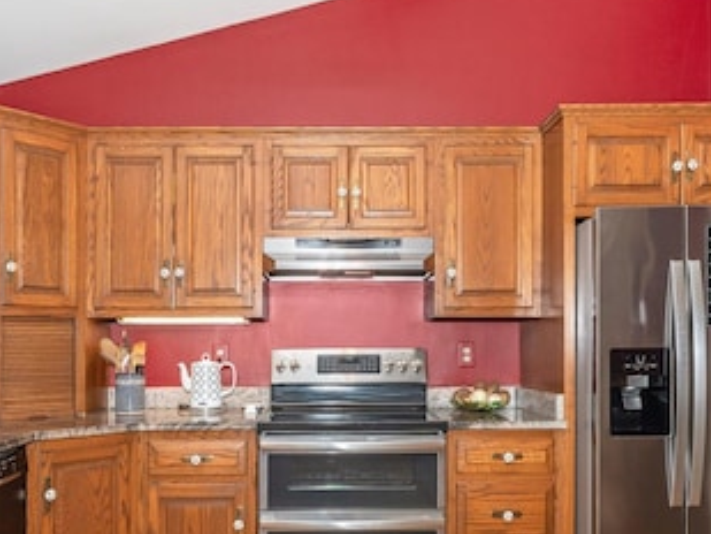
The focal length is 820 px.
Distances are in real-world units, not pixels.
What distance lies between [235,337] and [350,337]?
56 cm

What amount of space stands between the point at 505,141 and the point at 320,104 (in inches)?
37.2

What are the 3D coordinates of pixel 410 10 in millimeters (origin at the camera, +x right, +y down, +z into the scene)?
(272, -1218, 4134)

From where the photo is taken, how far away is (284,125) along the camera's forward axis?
4.04 m

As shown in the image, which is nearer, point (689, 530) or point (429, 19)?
point (689, 530)

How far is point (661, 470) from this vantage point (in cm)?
297

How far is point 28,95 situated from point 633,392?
10.1ft

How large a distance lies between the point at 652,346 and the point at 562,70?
5.44 ft

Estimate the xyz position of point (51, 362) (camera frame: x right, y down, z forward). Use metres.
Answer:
(-1.32, 0.42, 3.58)

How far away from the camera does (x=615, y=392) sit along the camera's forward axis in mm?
3022

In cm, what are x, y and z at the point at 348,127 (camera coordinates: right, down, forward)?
(-3, -61, 379)

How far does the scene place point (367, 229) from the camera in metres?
3.68

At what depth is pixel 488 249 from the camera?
3654 millimetres

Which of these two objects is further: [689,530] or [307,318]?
[307,318]

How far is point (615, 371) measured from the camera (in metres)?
3.03

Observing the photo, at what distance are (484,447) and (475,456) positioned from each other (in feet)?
0.18

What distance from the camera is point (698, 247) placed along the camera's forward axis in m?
3.02

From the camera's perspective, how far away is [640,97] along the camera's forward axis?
161 inches

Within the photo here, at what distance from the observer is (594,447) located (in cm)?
304

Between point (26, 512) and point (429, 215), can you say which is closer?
point (26, 512)

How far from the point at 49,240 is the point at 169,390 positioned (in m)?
0.90
